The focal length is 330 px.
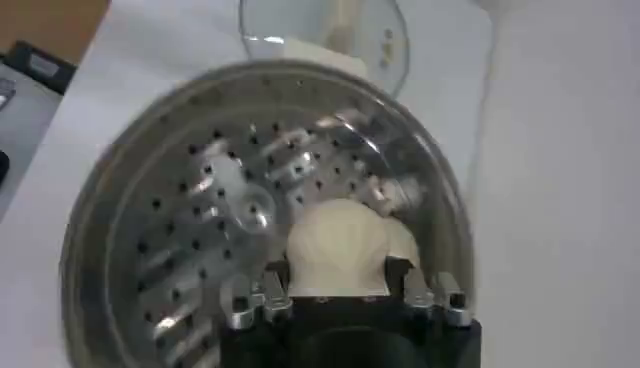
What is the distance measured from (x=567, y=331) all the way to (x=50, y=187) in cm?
60.1

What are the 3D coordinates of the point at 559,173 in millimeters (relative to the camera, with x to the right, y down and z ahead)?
(304, -20, 414)

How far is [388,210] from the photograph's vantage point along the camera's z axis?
0.986 ft

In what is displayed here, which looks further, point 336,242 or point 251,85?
point 251,85

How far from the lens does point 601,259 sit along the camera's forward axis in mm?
344

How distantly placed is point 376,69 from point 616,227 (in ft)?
1.216

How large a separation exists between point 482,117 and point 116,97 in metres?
0.574

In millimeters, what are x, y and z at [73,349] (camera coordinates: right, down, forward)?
(-136, 88, 176)

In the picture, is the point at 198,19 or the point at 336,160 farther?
the point at 198,19

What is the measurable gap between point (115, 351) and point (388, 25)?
0.562 m

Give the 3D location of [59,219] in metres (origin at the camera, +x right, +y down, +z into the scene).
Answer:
(-0.300, 0.035, 0.368)

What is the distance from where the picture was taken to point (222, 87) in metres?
0.240

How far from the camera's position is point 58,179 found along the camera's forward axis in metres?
0.374

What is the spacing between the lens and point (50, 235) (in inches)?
14.27

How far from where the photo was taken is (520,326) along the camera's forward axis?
0.401 meters

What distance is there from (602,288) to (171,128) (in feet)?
1.439

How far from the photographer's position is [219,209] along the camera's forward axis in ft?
0.853

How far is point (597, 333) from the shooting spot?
0.326 metres

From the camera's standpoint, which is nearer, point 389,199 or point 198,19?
point 389,199

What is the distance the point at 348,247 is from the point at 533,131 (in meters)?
0.424

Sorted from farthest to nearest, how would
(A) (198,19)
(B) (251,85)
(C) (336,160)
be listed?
1. (A) (198,19)
2. (C) (336,160)
3. (B) (251,85)

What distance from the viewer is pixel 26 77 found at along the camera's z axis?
91.9 centimetres

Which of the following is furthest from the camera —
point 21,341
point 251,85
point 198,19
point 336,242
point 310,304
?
point 198,19
